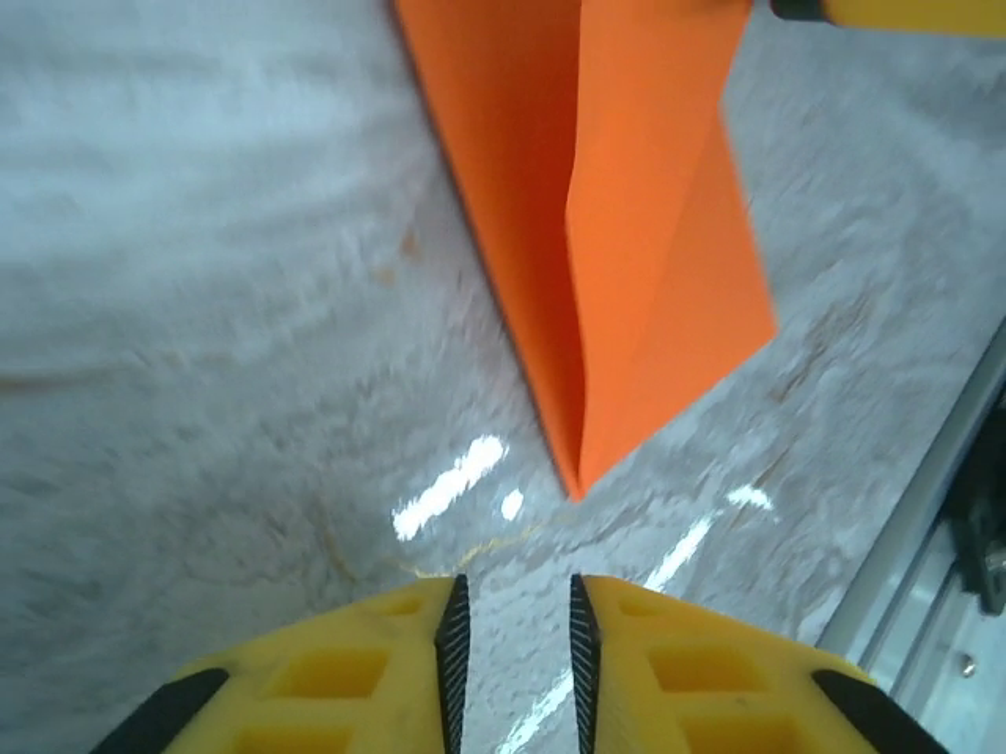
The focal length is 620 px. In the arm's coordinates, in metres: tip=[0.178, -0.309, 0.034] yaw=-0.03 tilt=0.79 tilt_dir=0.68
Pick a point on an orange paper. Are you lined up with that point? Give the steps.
Orange paper: pixel (574, 109)
Where the gripper would land if it went straight down: (433, 571)
Offset right in the picture ≈ 0.031 m
Offset up in the picture ≈ 0.094 m
Picture right, in the arm's axes = (cos(yaw), sin(yaw)) = (cos(-0.03), sin(-0.03)) = (1.000, -0.030)
Picture up, in the arm's axes = (-sin(yaw), cos(yaw)) = (0.030, 1.000)
Move = offset right * picture right + offset up * picture up = 0.031 * (1.000, -0.030) + 0.094 * (0.030, 1.000) = (0.034, 0.093) m
Target = tip + move = (0.178, -0.309) + (0.034, 0.093) = (0.212, -0.216) m
Distance to move = sqrt(0.034^2 + 0.093^2) = 0.099 m
Lined up (within 0.02 m)? 0.099 >= 0.02, so no
